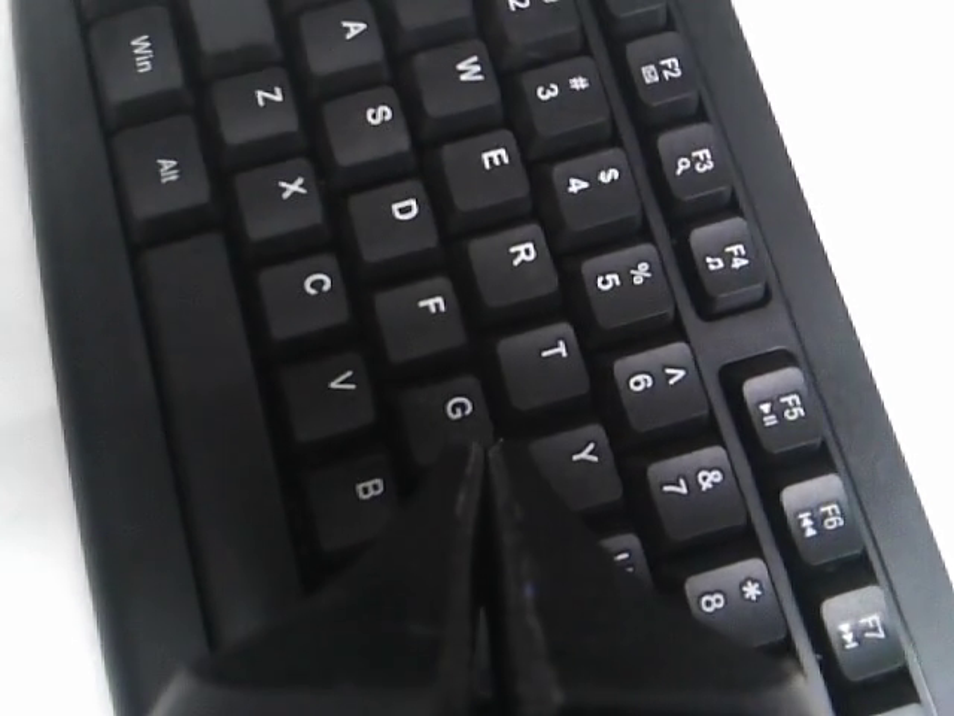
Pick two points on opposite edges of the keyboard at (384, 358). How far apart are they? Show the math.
True span ≈ 14.8 cm
Opposite edges: (55, 358), (863, 358)
Apparent span = 863 − 55 = 808 px
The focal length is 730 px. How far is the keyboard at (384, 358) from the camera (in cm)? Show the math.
Depth = focal length × true span ÷ apparent span = 730 × 14.8 ÷ 808 = 13.4 cm
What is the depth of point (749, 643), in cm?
12.3
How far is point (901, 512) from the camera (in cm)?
12.9
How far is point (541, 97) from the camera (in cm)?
14.0
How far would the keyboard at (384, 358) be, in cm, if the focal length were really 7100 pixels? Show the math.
Depth = focal length × true span ÷ apparent span = 7100 × 14.8 ÷ 808 = 130.0 cm
